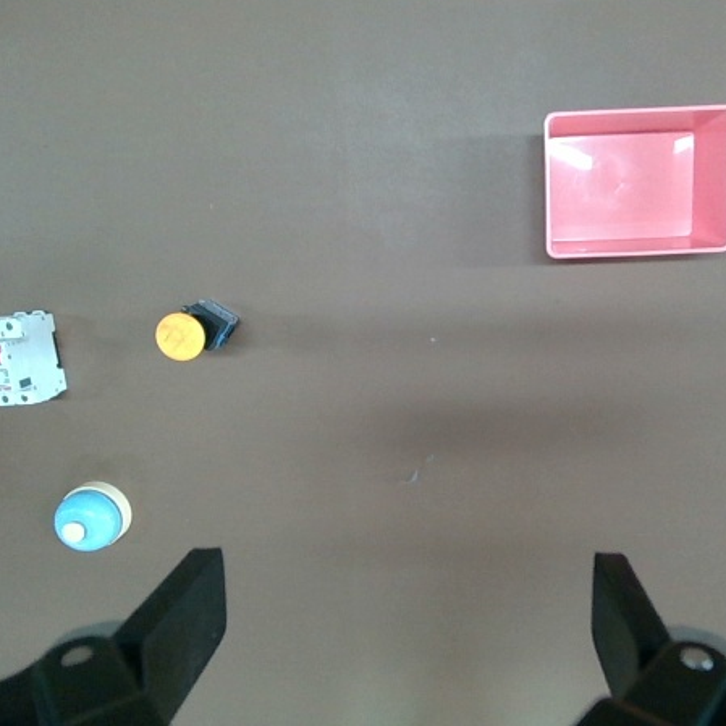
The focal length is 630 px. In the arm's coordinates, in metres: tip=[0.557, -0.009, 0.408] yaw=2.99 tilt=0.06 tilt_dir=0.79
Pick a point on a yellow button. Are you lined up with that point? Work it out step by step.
Yellow button: at (181, 333)
Where the gripper would land: (455, 332)
Error right in the picture ≈ -0.216 m
Error up in the picture ≈ 0.011 m
Picture right, in the arm's axes = (cos(yaw), sin(yaw)) = (cos(2.99), sin(2.99)) = (-0.989, 0.151)
Picture up, in the arm's axes = (-sin(yaw), cos(yaw)) = (-0.151, -0.989)
Move = error right * picture right + error up * picture up = -0.216 * (-0.989, 0.151) + 0.011 * (-0.151, -0.989) = (0.212, -0.043) m
Target = tip + move = (0.557, -0.009) + (0.212, -0.043) = (0.769, -0.052) m
Length of the move = sqrt(0.212^2 + (-0.043)^2) = 0.216 m
Lined up (within 0.02 m)? 0.216 >= 0.02, so no
